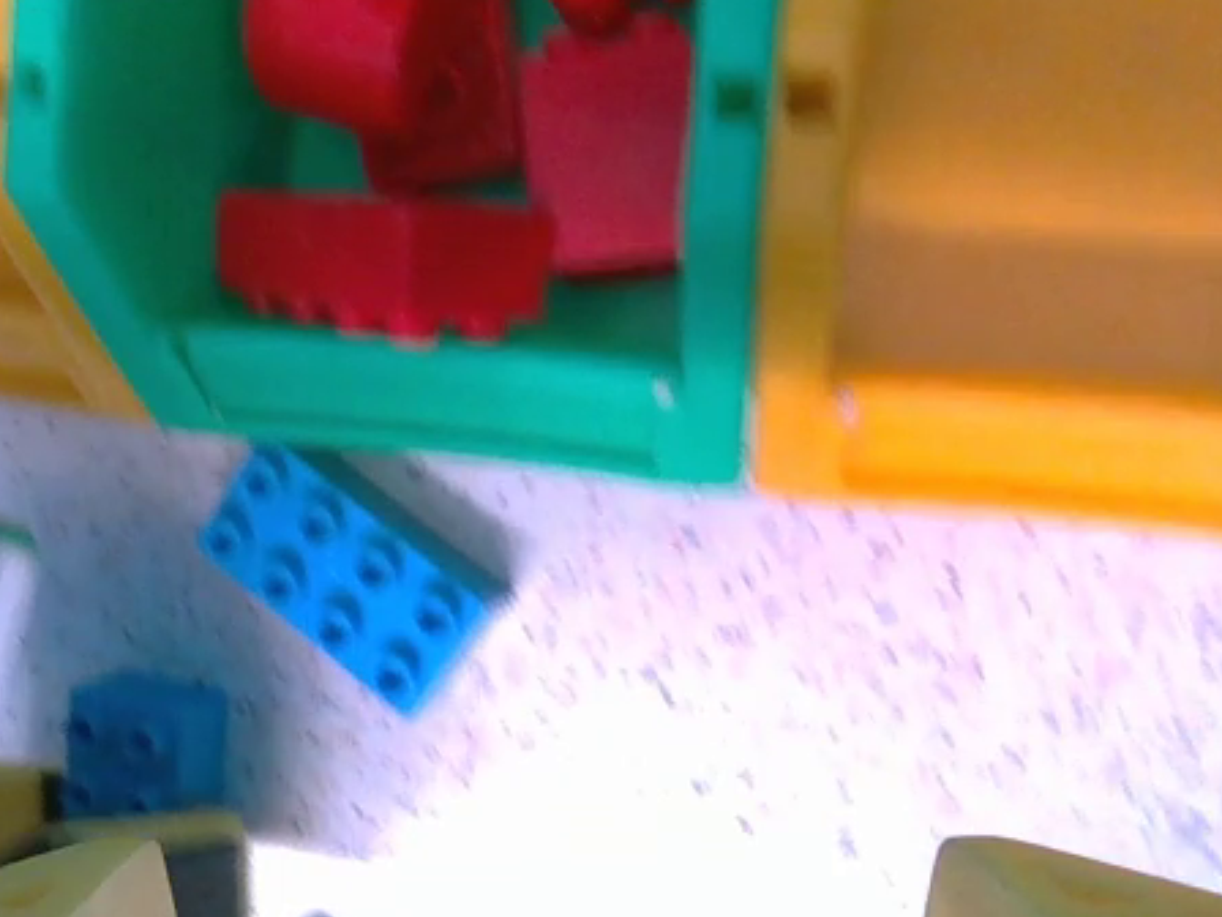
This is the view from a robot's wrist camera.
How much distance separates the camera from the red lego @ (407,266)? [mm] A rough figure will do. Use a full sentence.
The red lego @ (407,266) has a depth from the camera of 173 millimetres.
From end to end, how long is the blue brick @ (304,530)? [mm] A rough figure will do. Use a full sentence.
The maximum extent of the blue brick @ (304,530) is roughly 61 millimetres.
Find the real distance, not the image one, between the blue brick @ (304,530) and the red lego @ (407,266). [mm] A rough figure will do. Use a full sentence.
The segment joining the blue brick @ (304,530) and the red lego @ (407,266) has a length of 75 millimetres.
